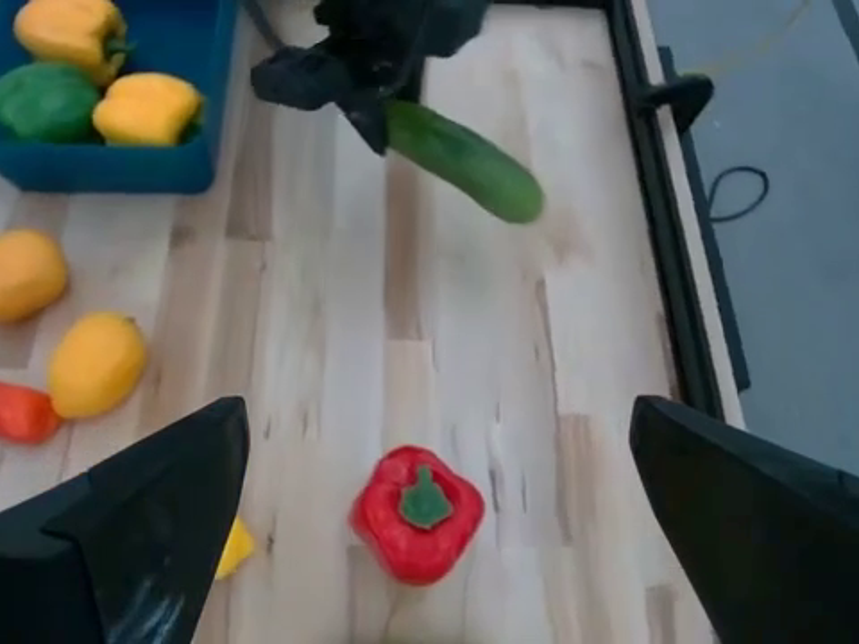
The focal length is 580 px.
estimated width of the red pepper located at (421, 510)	6.7 centimetres.
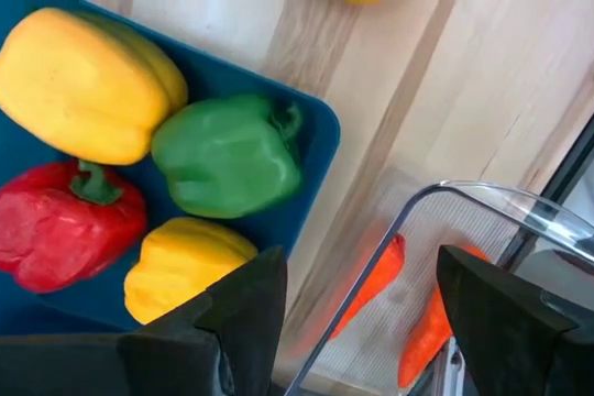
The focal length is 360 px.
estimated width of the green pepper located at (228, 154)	8.0 centimetres.
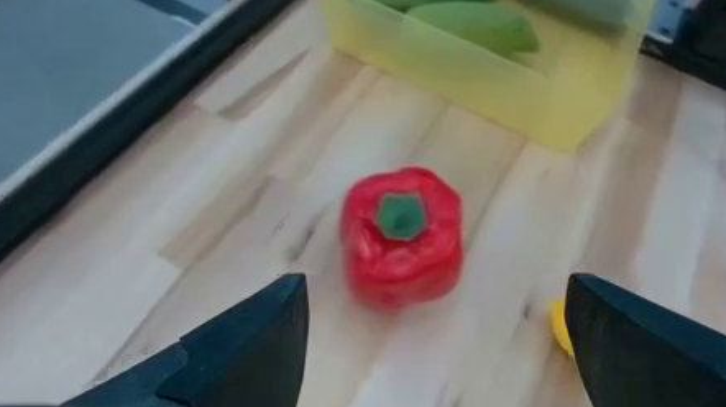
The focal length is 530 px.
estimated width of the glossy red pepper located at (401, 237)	6.8 centimetres.
